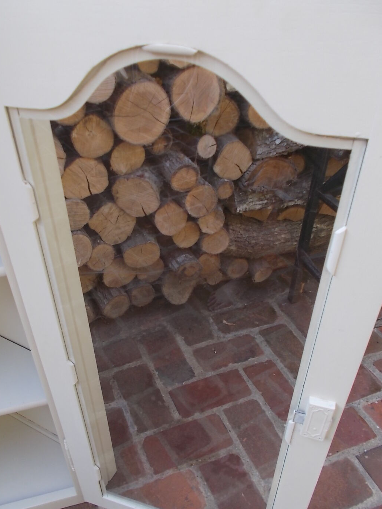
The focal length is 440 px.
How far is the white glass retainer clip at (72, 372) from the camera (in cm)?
64.7
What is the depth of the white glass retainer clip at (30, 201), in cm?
47.2
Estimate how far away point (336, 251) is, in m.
0.390
